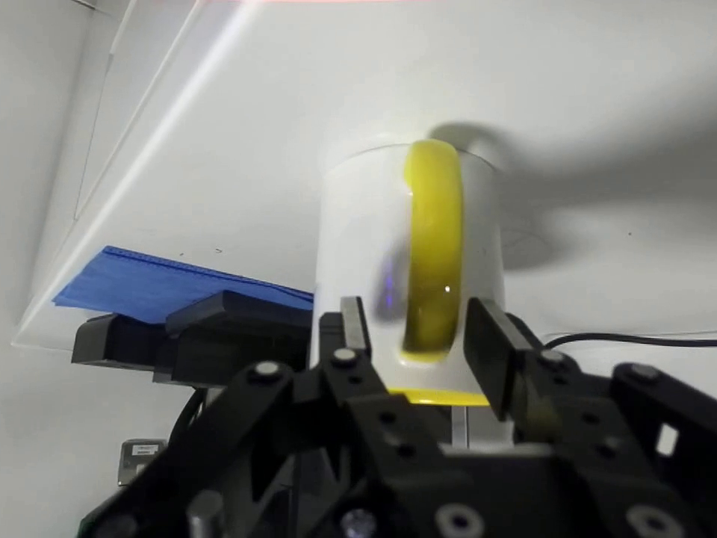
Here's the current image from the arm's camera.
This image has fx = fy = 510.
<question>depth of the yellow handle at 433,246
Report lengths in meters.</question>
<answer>0.167 m</answer>
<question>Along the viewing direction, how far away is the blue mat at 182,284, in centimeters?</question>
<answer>42.7 cm</answer>
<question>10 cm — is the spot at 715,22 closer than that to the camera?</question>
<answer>No</answer>
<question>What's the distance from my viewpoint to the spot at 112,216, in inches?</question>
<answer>11.4 in</answer>
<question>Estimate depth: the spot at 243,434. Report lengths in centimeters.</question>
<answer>9.6 cm</answer>
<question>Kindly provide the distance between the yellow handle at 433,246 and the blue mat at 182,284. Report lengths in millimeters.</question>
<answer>314 mm</answer>
